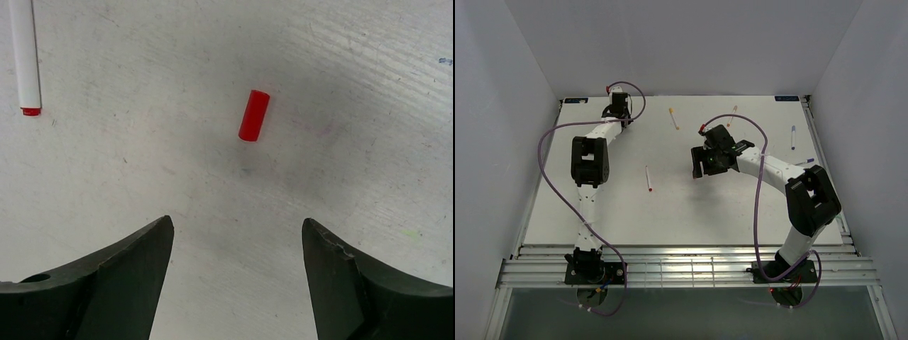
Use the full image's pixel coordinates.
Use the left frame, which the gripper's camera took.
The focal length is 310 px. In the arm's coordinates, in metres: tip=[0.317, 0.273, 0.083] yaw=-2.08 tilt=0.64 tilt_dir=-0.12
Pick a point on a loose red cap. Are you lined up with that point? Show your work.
Loose red cap: pixel (253, 115)
Where the gripper would land, going straight down: (266, 188)
Gap right in the picture: about -0.007 m
Gap up in the picture: about 0.050 m
Picture right, in the arm's axes = (cos(yaw), sin(yaw)) = (cos(-2.08), sin(-2.08)) = (-0.487, -0.873)
Picture up, in the arm's axes = (-sin(yaw), cos(yaw)) = (0.873, -0.487)
Move = gap right * picture right + gap up * picture up = -0.007 * (-0.487, -0.873) + 0.050 * (0.873, -0.487) = (0.047, -0.018) m
Target = tip + move = (0.317, 0.273) + (0.047, -0.018) = (0.364, 0.255) m
Length of the move = sqrt(0.047^2 + (-0.018)^2) = 0.050 m
Lined up (within 0.02 m)? 0.050 >= 0.02, so no
